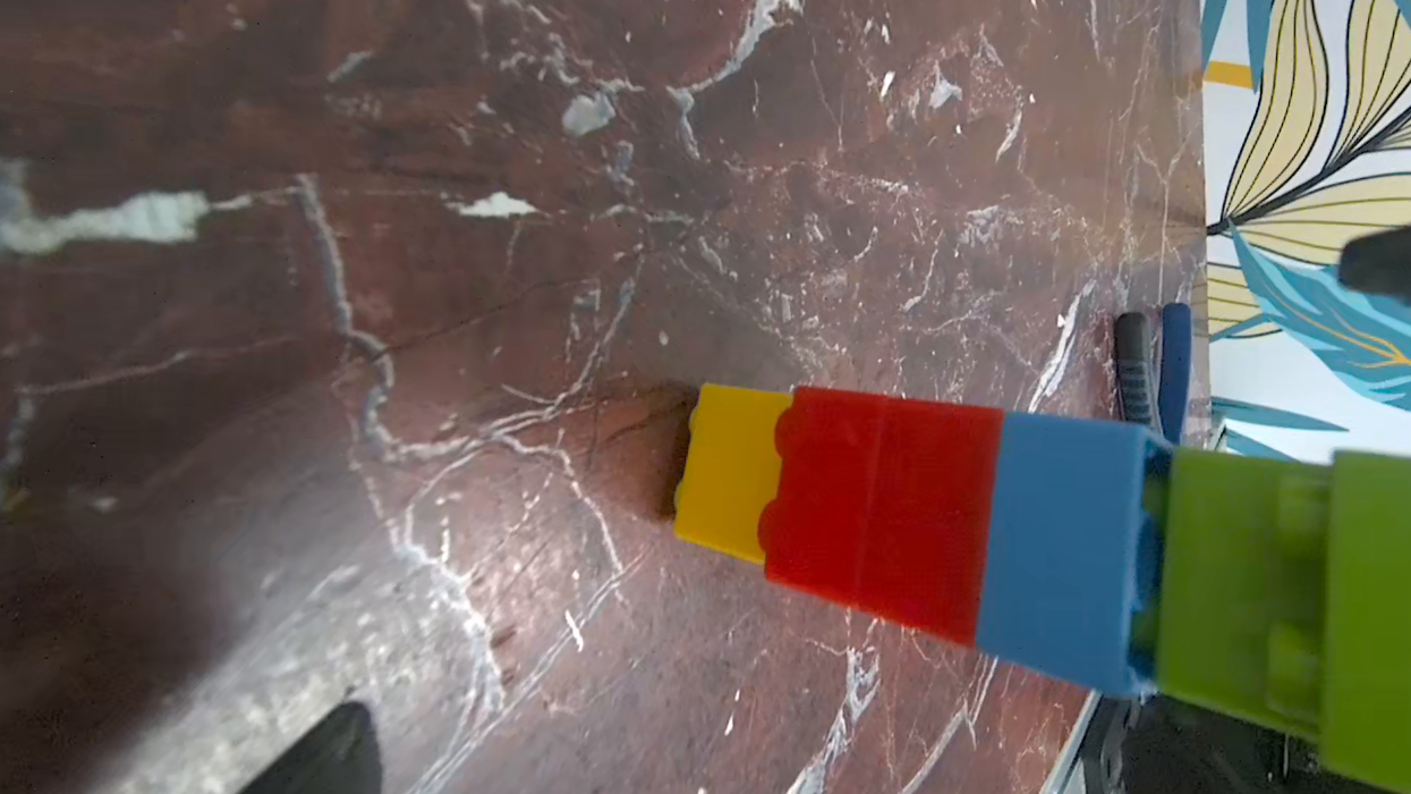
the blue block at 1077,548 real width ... 2cm
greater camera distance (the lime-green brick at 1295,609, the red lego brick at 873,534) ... The red lego brick
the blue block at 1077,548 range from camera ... 10cm
